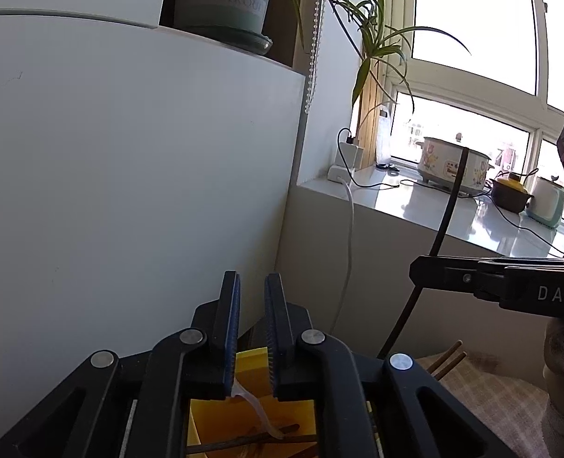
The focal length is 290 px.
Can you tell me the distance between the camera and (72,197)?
0.184 meters

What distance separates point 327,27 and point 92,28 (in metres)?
0.434

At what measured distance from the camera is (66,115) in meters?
0.155

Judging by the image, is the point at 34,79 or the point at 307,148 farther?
the point at 307,148

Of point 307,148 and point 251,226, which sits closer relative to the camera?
point 251,226

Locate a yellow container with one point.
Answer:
(202, 422)

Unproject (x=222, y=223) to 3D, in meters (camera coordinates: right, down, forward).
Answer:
(-0.080, -0.008, 0.385)

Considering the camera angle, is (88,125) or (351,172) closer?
(88,125)

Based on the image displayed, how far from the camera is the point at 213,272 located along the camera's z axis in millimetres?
406

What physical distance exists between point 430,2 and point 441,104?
0.459m

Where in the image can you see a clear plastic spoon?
[258, 409]

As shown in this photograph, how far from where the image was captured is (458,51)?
0.838 meters

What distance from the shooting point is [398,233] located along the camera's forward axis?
0.456 m

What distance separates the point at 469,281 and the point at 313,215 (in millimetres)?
401

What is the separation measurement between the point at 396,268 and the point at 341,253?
0.105m

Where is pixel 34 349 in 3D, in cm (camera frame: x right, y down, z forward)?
(-22.7, 12.2, 17.7)

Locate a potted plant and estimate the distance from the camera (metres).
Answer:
(223, 2), 0.262 metres

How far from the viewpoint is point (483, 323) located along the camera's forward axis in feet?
1.336

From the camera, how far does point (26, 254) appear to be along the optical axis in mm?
158

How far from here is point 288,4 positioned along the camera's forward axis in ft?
1.268
